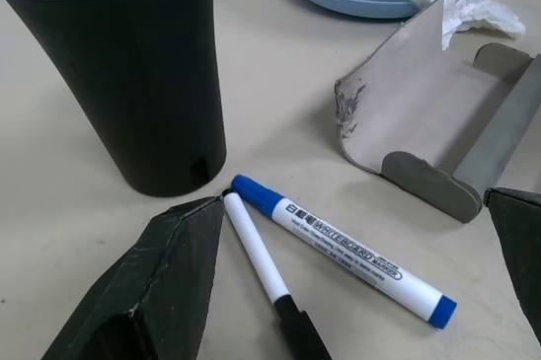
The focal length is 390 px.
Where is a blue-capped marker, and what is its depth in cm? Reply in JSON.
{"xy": [405, 288], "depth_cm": 15.6}
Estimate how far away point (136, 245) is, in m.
0.071
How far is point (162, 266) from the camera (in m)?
0.066
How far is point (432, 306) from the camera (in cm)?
15.2
